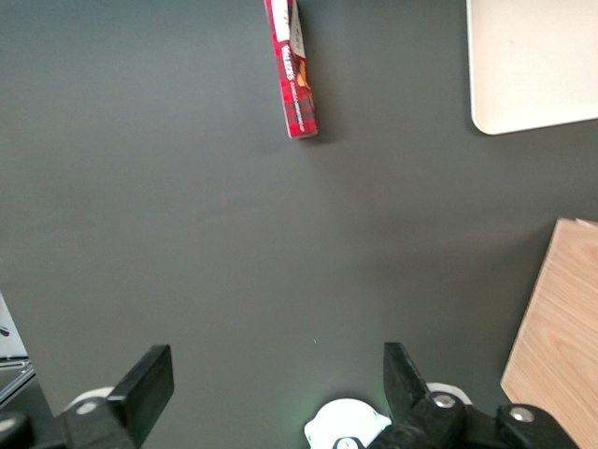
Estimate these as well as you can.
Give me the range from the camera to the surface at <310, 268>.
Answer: 684 mm
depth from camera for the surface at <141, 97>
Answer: 623 mm
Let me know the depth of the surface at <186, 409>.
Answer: 791 mm
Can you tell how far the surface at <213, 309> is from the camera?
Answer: 719 mm
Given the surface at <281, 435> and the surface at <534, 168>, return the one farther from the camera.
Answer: the surface at <281, 435>
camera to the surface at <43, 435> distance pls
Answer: 100 mm
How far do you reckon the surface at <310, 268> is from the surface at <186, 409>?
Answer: 432 mm
